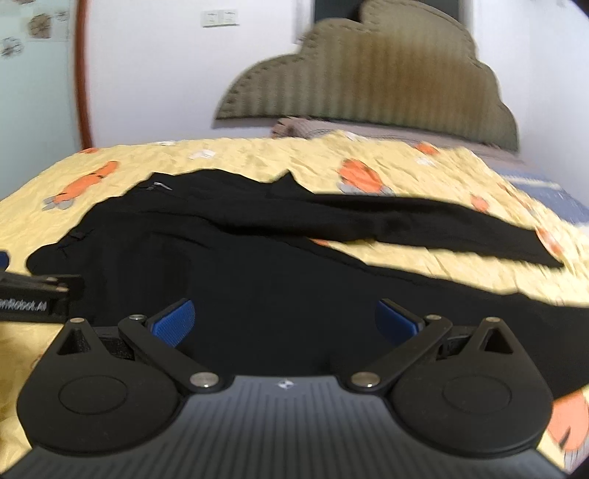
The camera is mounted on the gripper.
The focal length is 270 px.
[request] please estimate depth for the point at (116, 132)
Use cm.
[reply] 118.4 centimeters.
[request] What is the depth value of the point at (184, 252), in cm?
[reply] 28.6 centimeters.
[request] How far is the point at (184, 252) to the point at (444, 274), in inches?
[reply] 12.2 inches.
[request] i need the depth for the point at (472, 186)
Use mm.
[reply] 554 millimeters.
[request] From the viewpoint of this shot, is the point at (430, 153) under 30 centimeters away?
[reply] No.
